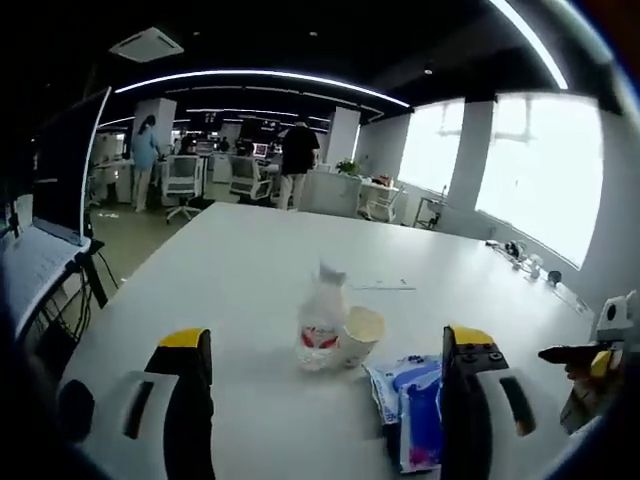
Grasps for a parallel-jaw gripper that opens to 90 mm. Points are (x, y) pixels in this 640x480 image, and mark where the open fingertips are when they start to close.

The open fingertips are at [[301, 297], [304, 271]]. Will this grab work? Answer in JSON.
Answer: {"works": false, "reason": "slips"}

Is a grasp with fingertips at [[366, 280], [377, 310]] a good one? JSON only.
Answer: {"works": false, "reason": "misses"}

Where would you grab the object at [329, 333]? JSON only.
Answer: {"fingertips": [[299, 288], [359, 293]]}

